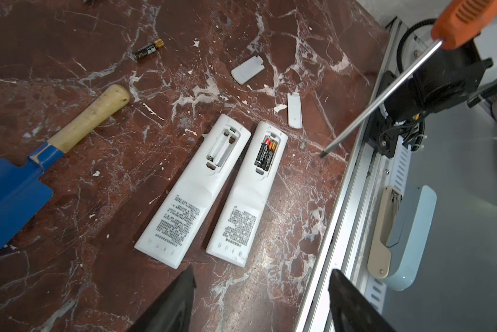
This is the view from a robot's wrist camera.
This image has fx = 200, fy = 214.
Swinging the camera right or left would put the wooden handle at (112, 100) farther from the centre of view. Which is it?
right
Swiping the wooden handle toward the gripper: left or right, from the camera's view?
right
